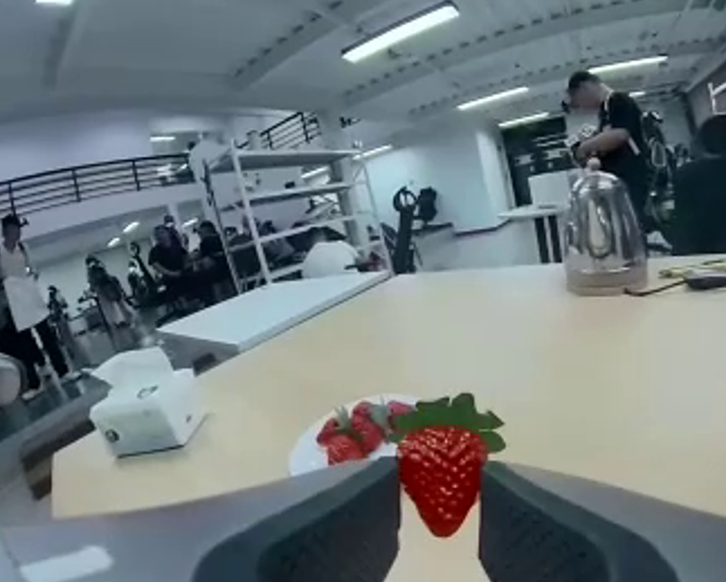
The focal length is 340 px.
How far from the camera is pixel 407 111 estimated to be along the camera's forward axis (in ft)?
16.581

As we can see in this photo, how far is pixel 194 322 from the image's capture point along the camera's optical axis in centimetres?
127.1

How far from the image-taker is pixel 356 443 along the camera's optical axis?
0.296 metres

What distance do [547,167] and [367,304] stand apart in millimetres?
4888

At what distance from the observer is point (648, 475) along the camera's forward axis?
0.169 meters

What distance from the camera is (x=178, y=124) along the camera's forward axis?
5776 millimetres

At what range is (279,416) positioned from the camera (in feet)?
1.437

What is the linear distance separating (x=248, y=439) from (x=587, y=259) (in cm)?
58.3

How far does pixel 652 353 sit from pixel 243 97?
179.37 inches

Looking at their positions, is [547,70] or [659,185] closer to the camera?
[659,185]

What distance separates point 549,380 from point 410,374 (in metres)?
0.186

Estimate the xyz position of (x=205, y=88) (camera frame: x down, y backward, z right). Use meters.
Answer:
(-2.129, -3.345, -1.768)

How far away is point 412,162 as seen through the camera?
5.425m

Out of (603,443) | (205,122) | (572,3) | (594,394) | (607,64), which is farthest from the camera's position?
(205,122)

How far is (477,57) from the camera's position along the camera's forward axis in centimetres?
353.3

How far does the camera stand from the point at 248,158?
320.3 cm

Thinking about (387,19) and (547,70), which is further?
(547,70)

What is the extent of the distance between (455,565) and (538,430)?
14.3cm

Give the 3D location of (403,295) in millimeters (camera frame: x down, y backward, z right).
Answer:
(11, -855, 101)

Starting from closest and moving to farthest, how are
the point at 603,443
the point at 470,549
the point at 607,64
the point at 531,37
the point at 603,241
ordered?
the point at 470,549, the point at 603,443, the point at 603,241, the point at 531,37, the point at 607,64

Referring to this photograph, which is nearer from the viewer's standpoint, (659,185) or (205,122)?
(659,185)

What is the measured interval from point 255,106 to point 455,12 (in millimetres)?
2614

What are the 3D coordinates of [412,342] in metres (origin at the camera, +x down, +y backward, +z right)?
(0.085, -0.548, 0.079)
